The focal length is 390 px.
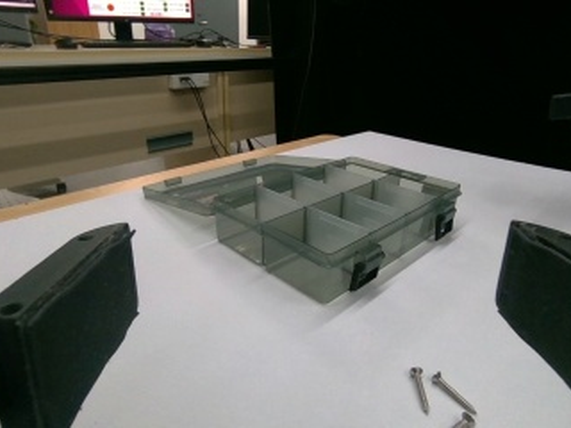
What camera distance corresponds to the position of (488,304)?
0.879 ft

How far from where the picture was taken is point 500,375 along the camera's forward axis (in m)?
0.211

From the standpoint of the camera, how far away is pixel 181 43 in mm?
1543

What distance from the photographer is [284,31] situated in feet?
4.534

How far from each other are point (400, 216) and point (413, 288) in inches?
2.20

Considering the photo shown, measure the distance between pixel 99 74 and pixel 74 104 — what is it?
1.052ft

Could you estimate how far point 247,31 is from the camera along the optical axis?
2.660 meters

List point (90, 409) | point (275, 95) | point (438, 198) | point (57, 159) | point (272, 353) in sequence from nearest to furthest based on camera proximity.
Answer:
1. point (90, 409)
2. point (272, 353)
3. point (438, 198)
4. point (57, 159)
5. point (275, 95)

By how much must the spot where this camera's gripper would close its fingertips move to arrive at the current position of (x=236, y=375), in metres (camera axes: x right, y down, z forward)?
(-0.032, 0.078, 0.091)

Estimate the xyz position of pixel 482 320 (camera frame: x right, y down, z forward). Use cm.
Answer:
(12.7, 6.8, 25.2)

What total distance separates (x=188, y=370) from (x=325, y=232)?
0.145 metres

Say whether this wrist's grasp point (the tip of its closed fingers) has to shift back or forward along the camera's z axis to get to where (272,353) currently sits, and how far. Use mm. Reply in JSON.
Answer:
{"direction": "forward", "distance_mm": 106}

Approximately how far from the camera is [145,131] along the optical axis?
146.9cm

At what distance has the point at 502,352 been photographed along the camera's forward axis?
0.227 metres

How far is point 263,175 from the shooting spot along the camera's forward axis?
496 millimetres

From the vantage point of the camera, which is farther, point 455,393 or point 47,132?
point 47,132

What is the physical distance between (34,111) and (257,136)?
889 mm

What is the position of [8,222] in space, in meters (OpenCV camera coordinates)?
(-0.268, 0.008, 0.362)

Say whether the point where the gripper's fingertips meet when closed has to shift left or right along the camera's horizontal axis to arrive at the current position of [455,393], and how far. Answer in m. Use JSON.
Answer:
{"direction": "right", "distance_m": 0.080}

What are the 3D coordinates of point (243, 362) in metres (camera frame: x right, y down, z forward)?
(-0.023, 0.083, 0.214)

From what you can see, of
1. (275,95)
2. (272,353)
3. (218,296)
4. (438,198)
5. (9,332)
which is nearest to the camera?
(9,332)

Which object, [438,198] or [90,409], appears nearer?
[90,409]

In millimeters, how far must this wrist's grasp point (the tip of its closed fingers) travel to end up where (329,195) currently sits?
245

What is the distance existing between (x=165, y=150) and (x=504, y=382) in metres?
1.518

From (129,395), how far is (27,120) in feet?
4.269

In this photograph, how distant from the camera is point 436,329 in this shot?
0.800 feet
